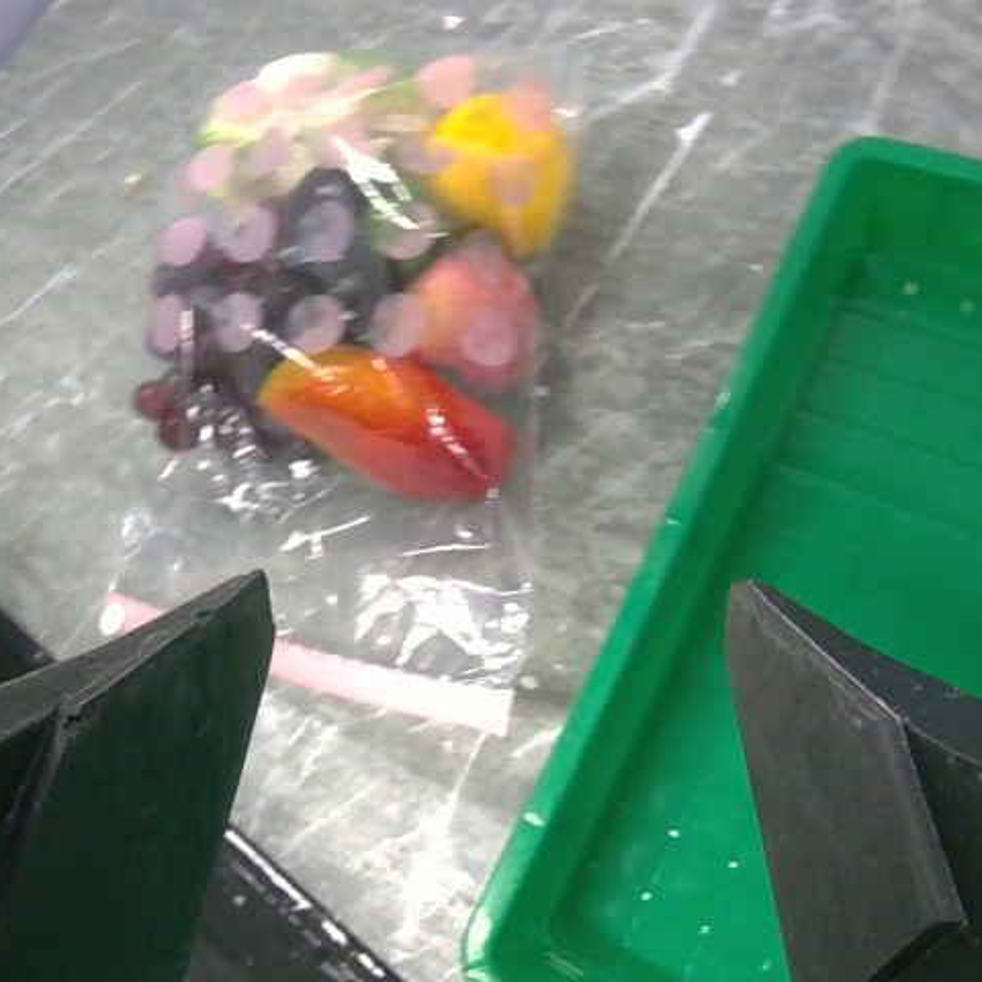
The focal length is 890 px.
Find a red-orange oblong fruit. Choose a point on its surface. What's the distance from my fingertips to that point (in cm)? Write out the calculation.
Where the fingertips would meet: pixel (498, 599), depth ≈ 14.9 cm
Red-orange oblong fruit: pixel (375, 410), depth ≈ 38.2 cm
Forward = object depth - fingertip depth = 38.2 - 14.9 = 23.3 cm
Right of the fingertips ≈ -6.2 cm
Down from the fingertips ≈ -5.2 cm
Distance = √(forward² + right² + down²) = √(23.3² + (-6.2)² + (-5.2)²) = 24.7 cm
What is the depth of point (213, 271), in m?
0.406
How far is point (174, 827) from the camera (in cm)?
10.9
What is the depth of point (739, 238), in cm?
44.2
